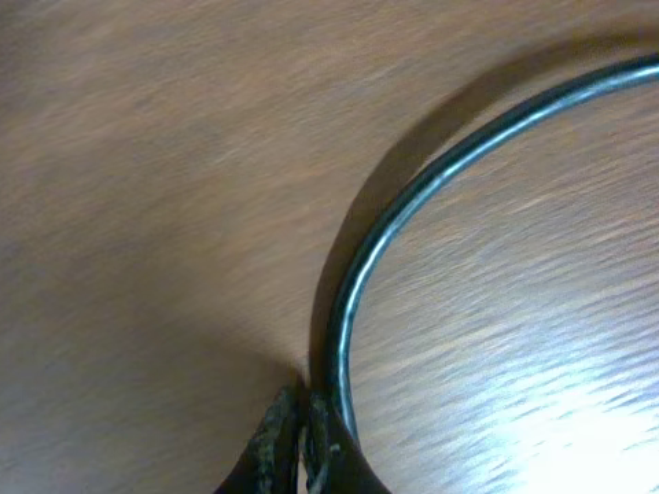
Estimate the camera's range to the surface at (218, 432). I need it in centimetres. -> 9.6 centimetres
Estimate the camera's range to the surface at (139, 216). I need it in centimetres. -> 9.5 centimetres
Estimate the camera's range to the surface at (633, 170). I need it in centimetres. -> 11.0 centimetres
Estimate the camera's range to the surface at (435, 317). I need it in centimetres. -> 10.3 centimetres
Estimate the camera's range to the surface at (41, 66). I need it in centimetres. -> 9.3 centimetres
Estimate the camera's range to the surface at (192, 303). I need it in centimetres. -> 9.6 centimetres
